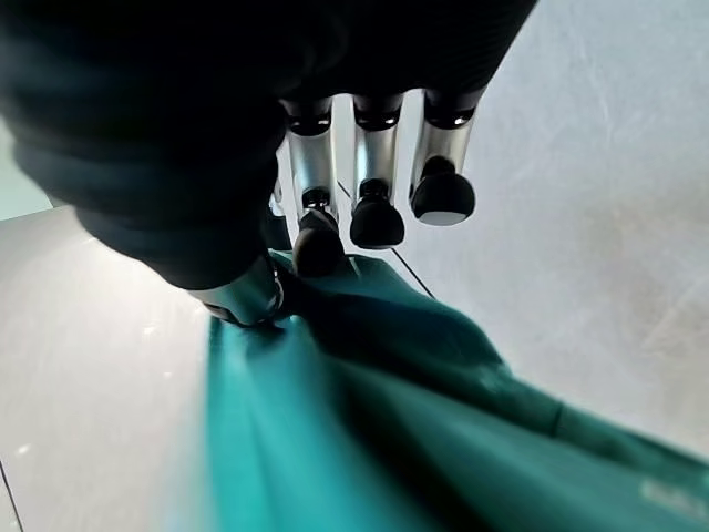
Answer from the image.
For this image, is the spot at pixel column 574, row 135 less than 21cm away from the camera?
No
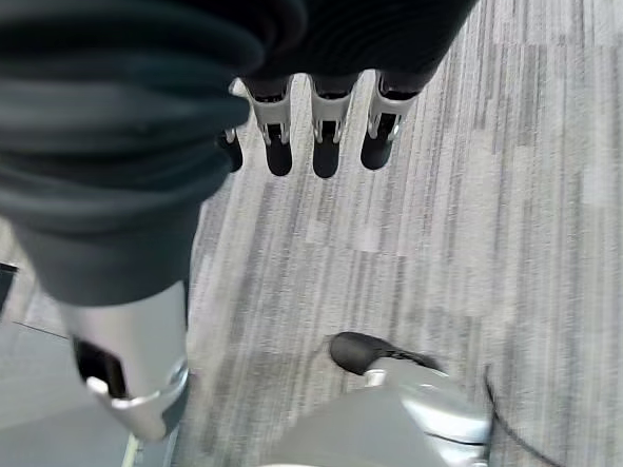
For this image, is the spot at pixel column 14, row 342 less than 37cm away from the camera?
No
